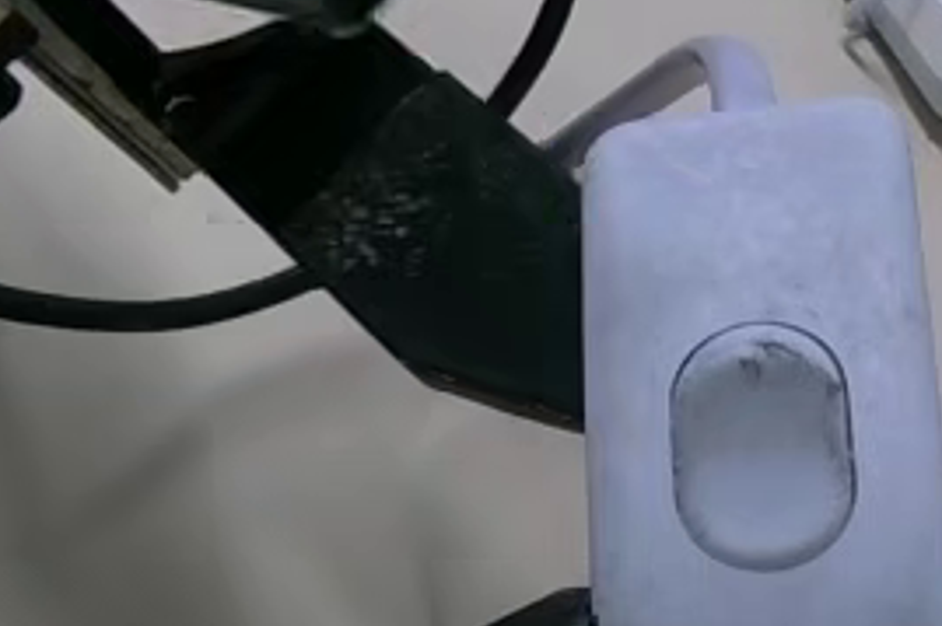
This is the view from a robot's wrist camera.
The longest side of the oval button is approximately 1.7cm.
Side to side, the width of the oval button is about 1.2cm.
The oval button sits 9.4cm from the camera.
